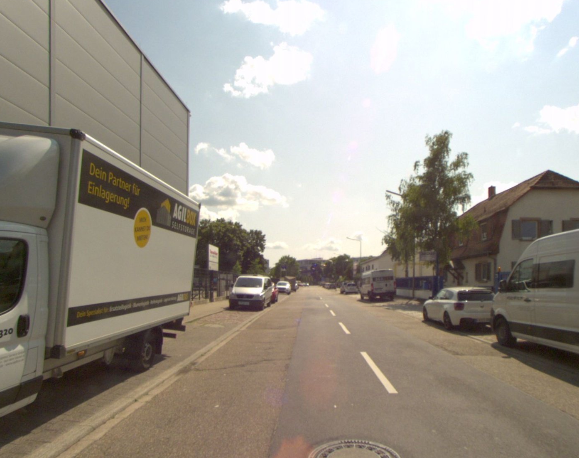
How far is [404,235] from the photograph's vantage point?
96.6ft

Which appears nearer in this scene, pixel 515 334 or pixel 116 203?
pixel 116 203

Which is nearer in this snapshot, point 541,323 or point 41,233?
point 41,233

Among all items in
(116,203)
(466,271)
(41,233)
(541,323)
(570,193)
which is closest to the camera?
(41,233)

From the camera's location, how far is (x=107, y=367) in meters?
5.70

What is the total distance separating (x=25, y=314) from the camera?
12.0 ft

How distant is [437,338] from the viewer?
10.8 m

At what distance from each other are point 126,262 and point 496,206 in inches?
1222

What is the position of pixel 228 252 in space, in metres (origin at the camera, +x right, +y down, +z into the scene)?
(-10.75, 4.69, 69.23)

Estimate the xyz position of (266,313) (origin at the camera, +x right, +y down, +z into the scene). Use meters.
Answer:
(-1.10, 4.45, 19.23)

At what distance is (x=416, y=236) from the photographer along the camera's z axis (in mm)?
29257

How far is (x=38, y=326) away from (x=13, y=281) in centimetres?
60

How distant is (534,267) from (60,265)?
27.1 ft

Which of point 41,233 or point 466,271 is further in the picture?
point 466,271

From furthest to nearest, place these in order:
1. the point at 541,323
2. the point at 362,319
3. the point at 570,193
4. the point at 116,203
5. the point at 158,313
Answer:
the point at 570,193
the point at 362,319
the point at 541,323
the point at 158,313
the point at 116,203

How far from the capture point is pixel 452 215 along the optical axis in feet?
92.4

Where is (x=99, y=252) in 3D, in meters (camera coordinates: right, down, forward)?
(-2.25, 0.31, 4.67)

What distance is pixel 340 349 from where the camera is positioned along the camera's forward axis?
8.78 meters

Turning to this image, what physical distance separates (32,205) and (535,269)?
27.9ft

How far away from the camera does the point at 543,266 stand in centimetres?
730

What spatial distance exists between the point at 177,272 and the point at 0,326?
3832 millimetres

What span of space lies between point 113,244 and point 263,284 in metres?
17.5

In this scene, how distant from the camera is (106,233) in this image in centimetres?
480
